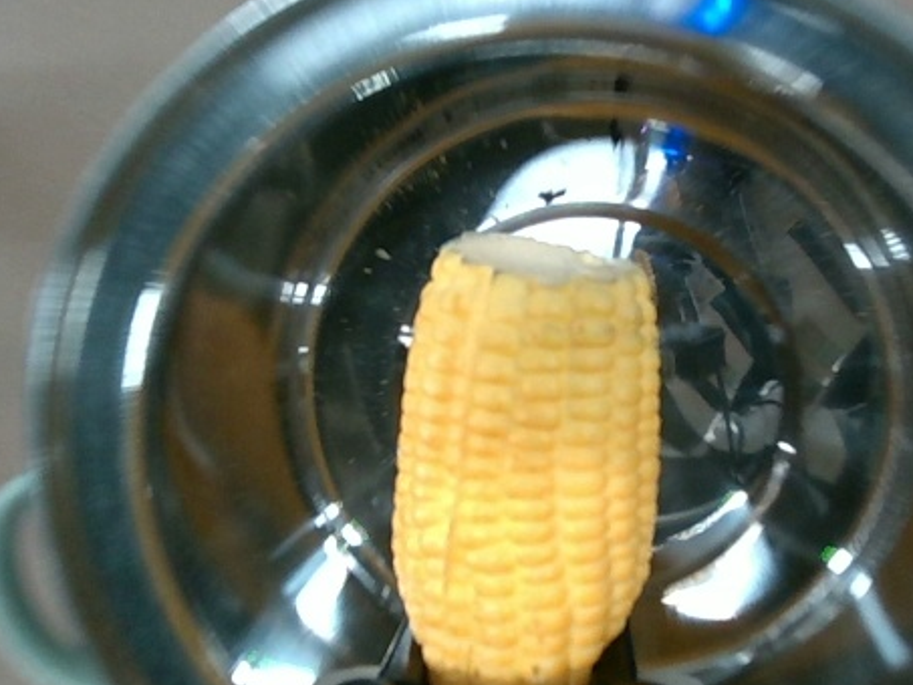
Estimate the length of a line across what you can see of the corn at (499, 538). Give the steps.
True size ≈ 4.2 cm
Opposite edges: (393, 531), (651, 549)
Apparent size = √((651 - 393)² + (549 - 531)²) = 259 px
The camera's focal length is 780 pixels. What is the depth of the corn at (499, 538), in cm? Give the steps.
Depth = focal length · true size / apparent size = 780 · 4.2 / 259 = 12.6 cm
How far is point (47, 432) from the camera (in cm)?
17.1
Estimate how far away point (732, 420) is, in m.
0.240
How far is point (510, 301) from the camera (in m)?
0.113
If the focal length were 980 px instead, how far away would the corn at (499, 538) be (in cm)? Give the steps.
Depth = focal length · true size / apparent size = 980 · 4.2 / 259 = 15.9 cm
